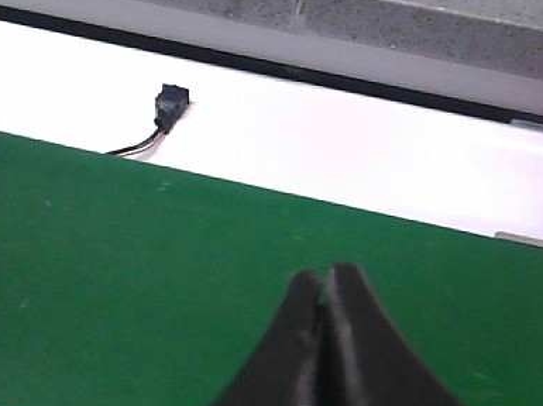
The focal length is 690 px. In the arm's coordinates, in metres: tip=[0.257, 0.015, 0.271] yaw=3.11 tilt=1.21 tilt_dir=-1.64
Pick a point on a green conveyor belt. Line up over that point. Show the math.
Green conveyor belt: pixel (86, 293)
Where the gripper would land: below the picture
Gap right in the picture ≈ -0.100 m
Gap up in the picture ≈ 0.131 m
Picture right, in the arm's axes = (cos(yaw), sin(yaw)) = (cos(3.11), sin(3.11)) = (-1.000, 0.032)
Picture up, in the arm's axes = (-sin(yaw), cos(yaw)) = (-0.032, -1.000)
Move = gap right × picture right + gap up × picture up = -0.100 × (-1.000, 0.032) + 0.131 × (-0.032, -1.000) = (0.096, -0.134) m
New position = tip + move = (0.257, 0.015) + (0.096, -0.134) = (0.353, -0.119) m
Distance to move = √(0.096² + (-0.134)²) = 0.165 m
Already lined up (within 0.02 m)? 0.165 ≥ 0.02, so no
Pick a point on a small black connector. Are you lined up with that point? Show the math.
Small black connector: pixel (171, 103)
Where the gripper would land: below the picture
Gap right in the picture ≈ -0.096 m
Gap up in the picture ≈ 0.335 m
Picture right, in the arm's axes = (cos(yaw), sin(yaw)) = (cos(3.11), sin(3.11)) = (-1.000, 0.032)
Picture up, in the arm's axes = (-sin(yaw), cos(yaw)) = (-0.032, -1.000)
Move = gap right × picture right + gap up × picture up = -0.096 × (-1.000, 0.032) + 0.335 × (-0.032, -1.000) = (0.085, -0.338) m
New position = tip + move = (0.257, 0.015) + (0.085, -0.338) = (0.342, -0.323) m
Distance to move = √(0.085² + (-0.338)²) = 0.349 m
Lined up (within 0.02 m)? 0.349 ≥ 0.02, so no
